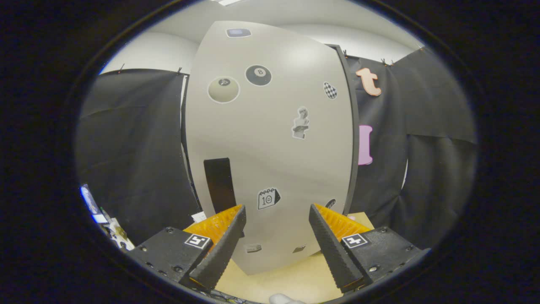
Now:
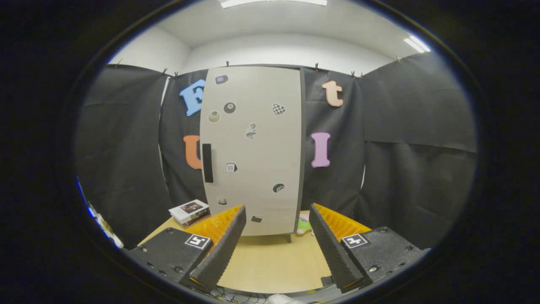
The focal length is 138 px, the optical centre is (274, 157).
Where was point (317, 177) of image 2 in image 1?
[359, 176]
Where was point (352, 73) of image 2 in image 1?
[383, 61]
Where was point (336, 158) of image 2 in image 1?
[377, 155]
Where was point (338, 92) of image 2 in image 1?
[374, 80]
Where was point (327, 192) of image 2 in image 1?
[368, 193]
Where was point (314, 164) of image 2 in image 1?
[358, 161]
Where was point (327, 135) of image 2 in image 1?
[369, 128]
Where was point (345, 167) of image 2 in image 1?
[388, 165]
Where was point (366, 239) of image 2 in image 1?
on the gripper
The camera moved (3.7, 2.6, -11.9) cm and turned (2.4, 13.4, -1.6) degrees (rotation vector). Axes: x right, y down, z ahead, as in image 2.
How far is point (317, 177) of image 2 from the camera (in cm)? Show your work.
In image 1: (359, 176)
Lens distortion: too large to triangulate
Depth by eye ≈ 102.1 cm
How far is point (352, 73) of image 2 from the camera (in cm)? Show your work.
In image 1: (383, 61)
Lens distortion: too large to triangulate
Depth by eye ≈ 88.0 cm
